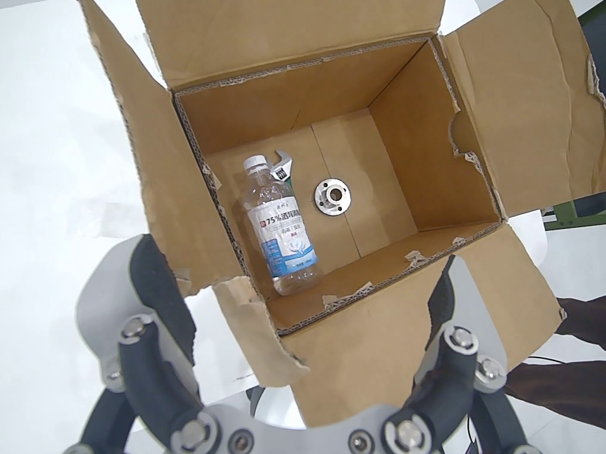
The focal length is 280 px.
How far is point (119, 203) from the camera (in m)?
0.361
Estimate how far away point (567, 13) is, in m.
0.216
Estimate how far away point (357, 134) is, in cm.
45.6
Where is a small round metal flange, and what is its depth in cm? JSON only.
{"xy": [331, 195], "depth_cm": 42.8}
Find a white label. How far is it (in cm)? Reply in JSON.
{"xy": [279, 225], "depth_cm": 34.7}
